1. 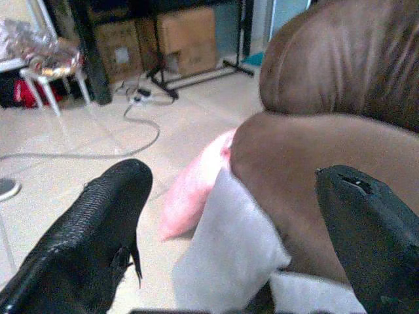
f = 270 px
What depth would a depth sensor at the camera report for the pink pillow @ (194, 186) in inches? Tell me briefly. About 31.8 in.
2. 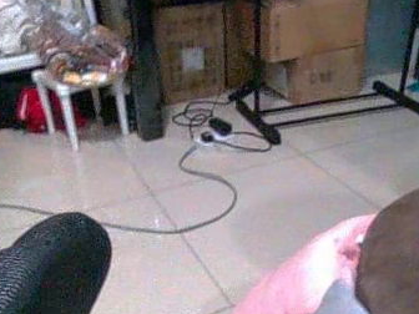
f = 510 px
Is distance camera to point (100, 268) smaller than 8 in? Yes.
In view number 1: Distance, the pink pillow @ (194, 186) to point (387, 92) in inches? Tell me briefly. Around 24.3 in.
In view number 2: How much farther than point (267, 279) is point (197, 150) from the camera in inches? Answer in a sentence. My estimate is 36.4 in.
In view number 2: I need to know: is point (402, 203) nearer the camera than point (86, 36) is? Yes.
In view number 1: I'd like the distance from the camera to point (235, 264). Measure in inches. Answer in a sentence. It's about 20.2 in away.
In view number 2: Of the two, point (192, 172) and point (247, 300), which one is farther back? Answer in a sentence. It would be point (192, 172).
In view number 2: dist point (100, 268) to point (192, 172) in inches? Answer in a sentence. The distance is about 64.0 in.
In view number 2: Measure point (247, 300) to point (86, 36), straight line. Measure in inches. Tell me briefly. Roughly 46.1 in.
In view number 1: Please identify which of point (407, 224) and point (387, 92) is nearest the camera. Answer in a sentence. Point (407, 224) is nearer.
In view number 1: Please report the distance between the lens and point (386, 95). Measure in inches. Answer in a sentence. I'd estimate 29.6 in.
